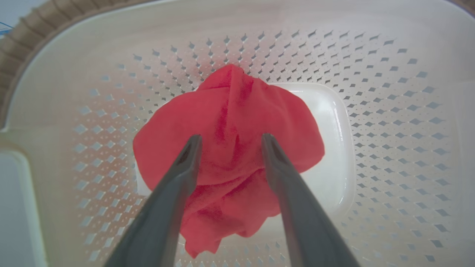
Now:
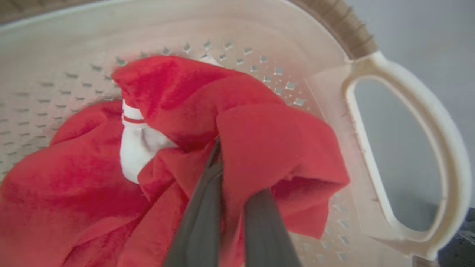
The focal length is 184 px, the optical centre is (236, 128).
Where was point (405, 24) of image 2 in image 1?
out of view
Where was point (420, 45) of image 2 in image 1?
out of view
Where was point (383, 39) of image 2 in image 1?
out of view
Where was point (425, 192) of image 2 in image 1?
out of view
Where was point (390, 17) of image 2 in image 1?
out of view
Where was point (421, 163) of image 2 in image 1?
out of view
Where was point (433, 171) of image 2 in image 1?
out of view
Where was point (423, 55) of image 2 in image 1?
out of view
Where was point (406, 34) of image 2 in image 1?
out of view
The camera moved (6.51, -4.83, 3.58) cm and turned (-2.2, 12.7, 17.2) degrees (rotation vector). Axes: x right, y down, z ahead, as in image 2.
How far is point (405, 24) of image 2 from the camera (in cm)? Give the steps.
In image 1: out of view, so can't triangulate
Depth by eye: about 30.6 cm
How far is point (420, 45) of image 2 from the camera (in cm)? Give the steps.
In image 1: out of view, so can't triangulate
Depth by eye: about 31.5 cm
